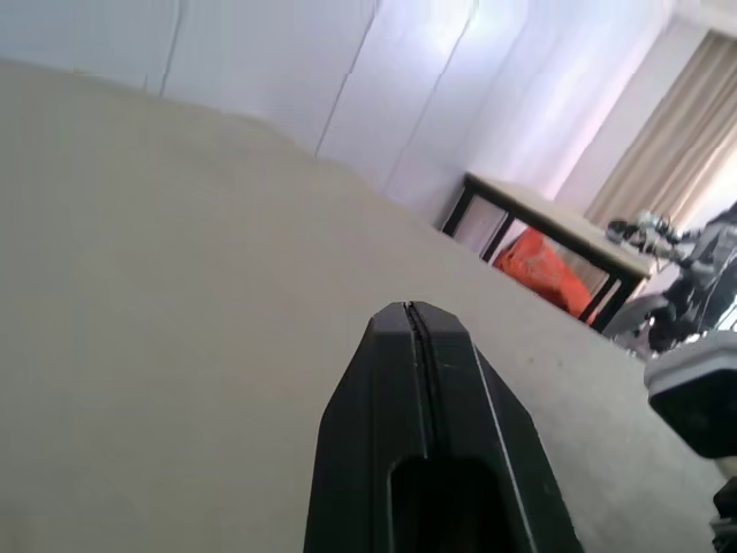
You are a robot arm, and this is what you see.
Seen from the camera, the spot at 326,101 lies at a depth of 90 cm.
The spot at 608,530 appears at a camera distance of 25 cm.
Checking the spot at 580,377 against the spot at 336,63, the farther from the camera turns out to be the spot at 336,63.
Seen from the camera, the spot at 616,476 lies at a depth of 31 cm.
